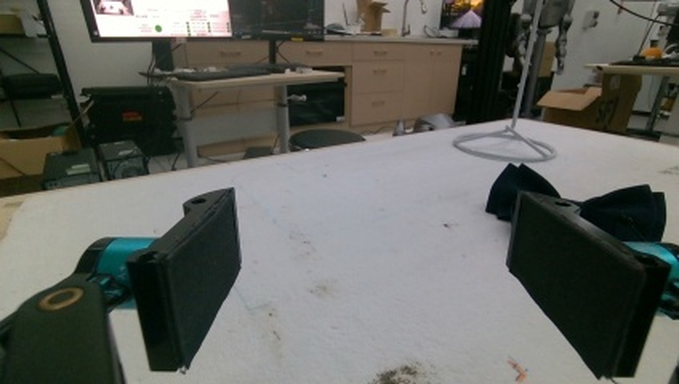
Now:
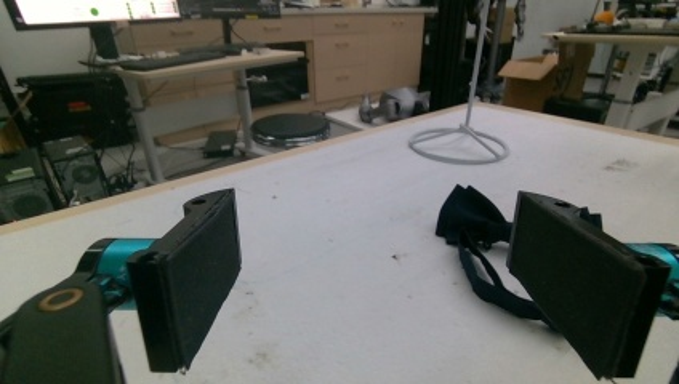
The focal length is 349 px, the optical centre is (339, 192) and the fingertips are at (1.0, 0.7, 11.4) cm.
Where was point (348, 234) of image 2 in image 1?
[398, 206]
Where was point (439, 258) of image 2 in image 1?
[491, 229]
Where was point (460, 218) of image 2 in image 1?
[512, 193]
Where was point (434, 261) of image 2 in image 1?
[486, 231]
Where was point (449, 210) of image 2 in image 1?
[500, 187]
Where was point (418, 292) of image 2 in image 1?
[471, 252]
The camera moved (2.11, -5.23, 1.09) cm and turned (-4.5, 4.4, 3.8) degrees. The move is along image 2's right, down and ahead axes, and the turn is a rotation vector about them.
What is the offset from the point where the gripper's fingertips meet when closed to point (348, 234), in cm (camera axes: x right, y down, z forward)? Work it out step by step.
Match in image 1: (398, 206)
Lens distortion: small
With the camera's turn undone = (398, 206) rotated by (4.5, -4.4, -3.8) degrees = (371, 176)
Disparity in y = 176 - 234 = -58 px
Pixels from centre = 176 - 192 = -16 px
Depth = (focal length * move down - pixels from centre * move ahead) / disparity = (349 * (-5.23) - (-16) * 1.09) / (-58) = (-1825.27 - (-17.44)) / (-58) = -1807.83 / (-58) = 31.2 cm
Right of the camera = (x - centre x) * depth / focal length = (348 - 339) * 31.2 / 349 = 0.8 cm
Down from the camera = (y - centre y) * depth / focal length = (234 - 192) * 31.2 / 349 = 3.8 cm
Offset = (right, down, depth) - fingertips = (0.8, 3.8, 31.2) - (1.0, 0.7, 11.4) = (-0.2, 3.1, 19.8) cm
Would the fingertips close on that exact spot? no
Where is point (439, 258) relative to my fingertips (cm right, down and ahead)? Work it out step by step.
Match in image 1: (491, 229)
Lens distortion: small
With the camera's turn undone = (491, 229) rotated by (4.5, -4.4, -3.8) degrees = (461, 192)
Disparity in y = 192 - 258 = -66 px
Pixels from centre = 192 - 192 = 0 px
Depth = (focal length * move down - pixels from centre * move ahead) / disparity = (349 * (-5.23) - 0 * 1.09) / (-66) = (-1825.27 - 0) / (-66) = -1825.27 / (-66) = 27.7 cm
Right of the camera = (x - centre x) * depth / focal length = (439 - 339) * 27.7 / 349 = 7.9 cm
Down from the camera = (y - centre y) * depth / focal length = (258 - 192) * 27.7 / 349 = 5.2 cm
Offset = (right, down, depth) - fingertips = (7.9, 5.2, 27.7) - (1.0, 0.7, 11.4) = (6.9, 4.5, 16.3) cm
Would the fingertips close on that exact spot? no
